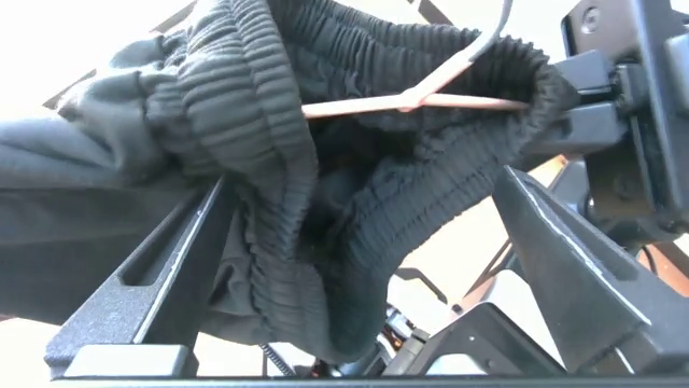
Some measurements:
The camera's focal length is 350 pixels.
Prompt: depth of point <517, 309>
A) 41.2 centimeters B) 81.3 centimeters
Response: A) 41.2 centimeters

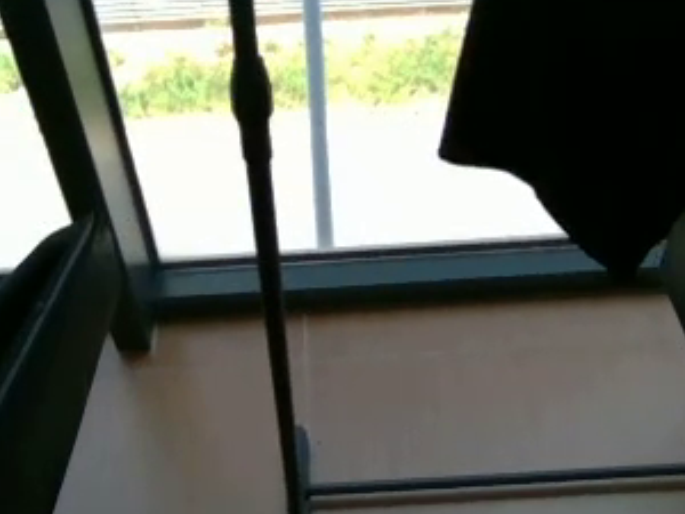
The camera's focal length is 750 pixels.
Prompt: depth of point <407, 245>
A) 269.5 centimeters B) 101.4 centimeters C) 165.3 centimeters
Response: C) 165.3 centimeters

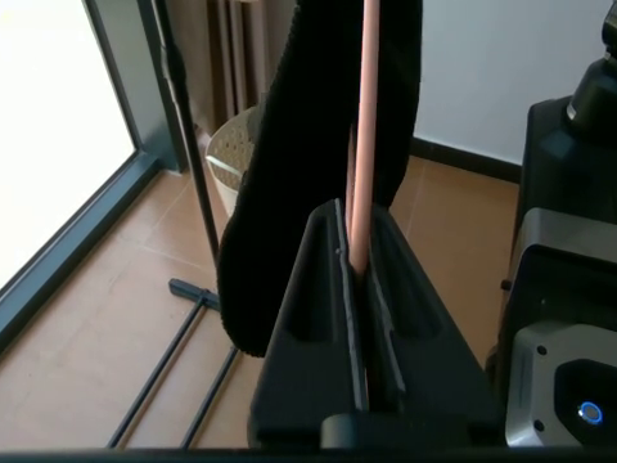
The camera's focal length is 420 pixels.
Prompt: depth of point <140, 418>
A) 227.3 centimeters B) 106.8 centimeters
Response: B) 106.8 centimeters

